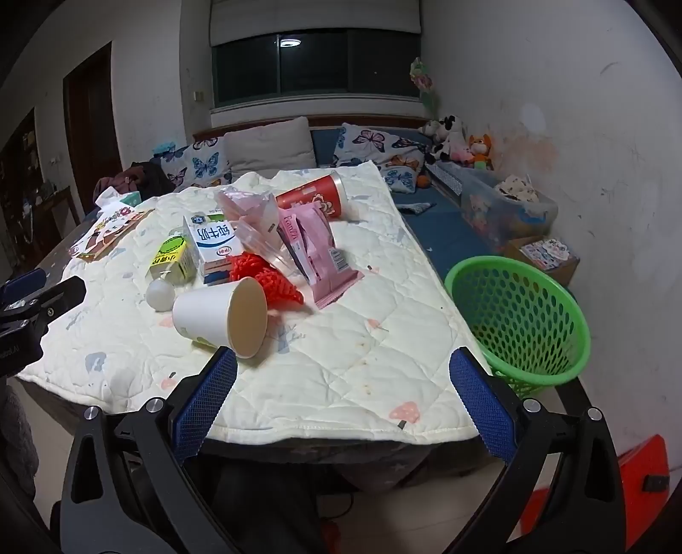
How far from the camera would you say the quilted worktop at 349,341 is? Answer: 25.7 cm
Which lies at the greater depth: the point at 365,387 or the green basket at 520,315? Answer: the green basket at 520,315
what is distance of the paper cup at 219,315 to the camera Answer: 20.5 cm
